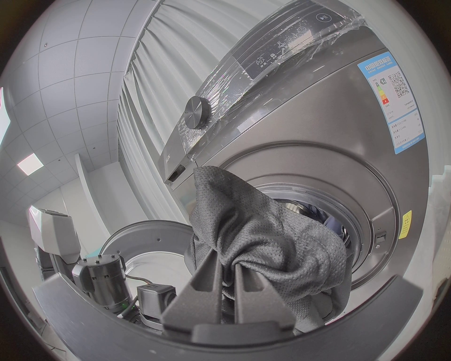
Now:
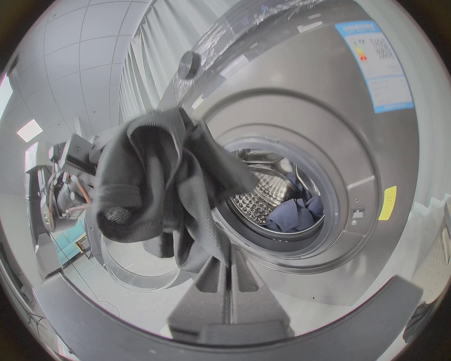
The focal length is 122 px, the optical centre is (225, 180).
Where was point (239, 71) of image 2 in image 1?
[256, 122]
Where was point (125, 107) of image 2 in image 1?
[124, 144]
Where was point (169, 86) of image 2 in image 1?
[174, 132]
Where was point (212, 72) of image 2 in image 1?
[226, 121]
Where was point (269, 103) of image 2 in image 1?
[291, 154]
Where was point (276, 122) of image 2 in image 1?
[300, 171]
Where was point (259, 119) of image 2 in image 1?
[281, 170]
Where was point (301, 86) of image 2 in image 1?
[324, 137]
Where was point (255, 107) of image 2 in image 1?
[277, 158]
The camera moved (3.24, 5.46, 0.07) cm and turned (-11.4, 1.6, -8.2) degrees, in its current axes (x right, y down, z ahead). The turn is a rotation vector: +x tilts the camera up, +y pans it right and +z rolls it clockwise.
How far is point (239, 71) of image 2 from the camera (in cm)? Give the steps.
In image 1: (256, 122)
Lens distortion: too large to triangulate
Estimated depth ~ 14.0 cm
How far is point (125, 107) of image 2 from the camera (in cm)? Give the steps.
In image 1: (124, 144)
Lens distortion: too large to triangulate
Estimated depth ~ 187.1 cm
